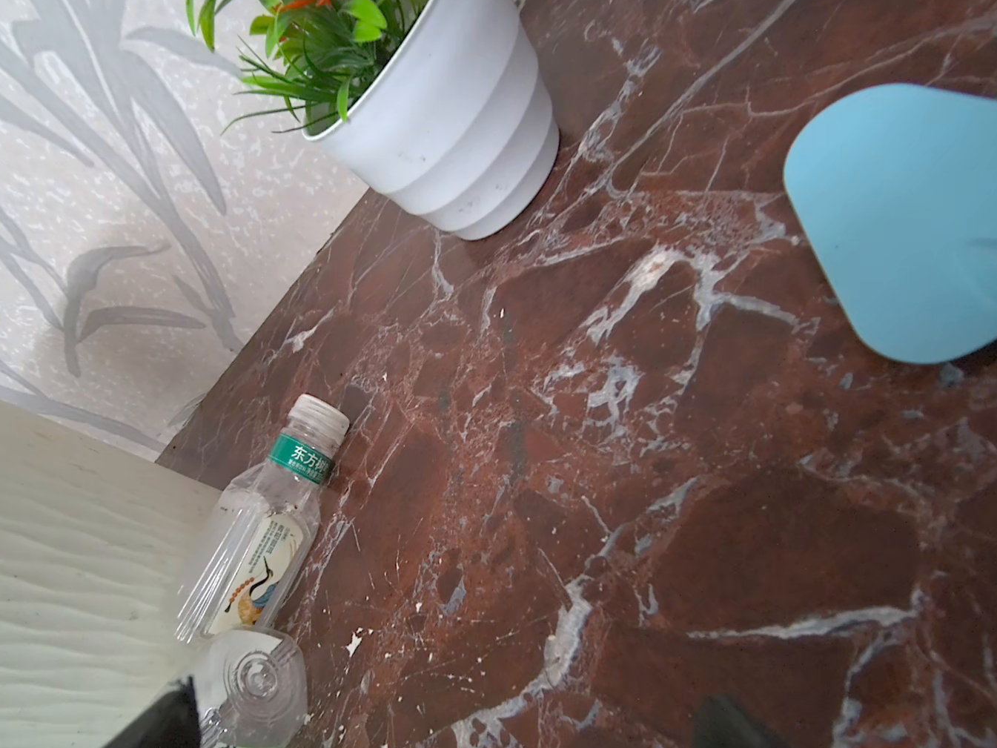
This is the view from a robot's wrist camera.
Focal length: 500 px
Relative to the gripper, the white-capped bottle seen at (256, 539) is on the left.
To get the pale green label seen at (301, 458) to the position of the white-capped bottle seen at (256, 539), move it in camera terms 21 mm left, 45 mm down and 24 mm back.
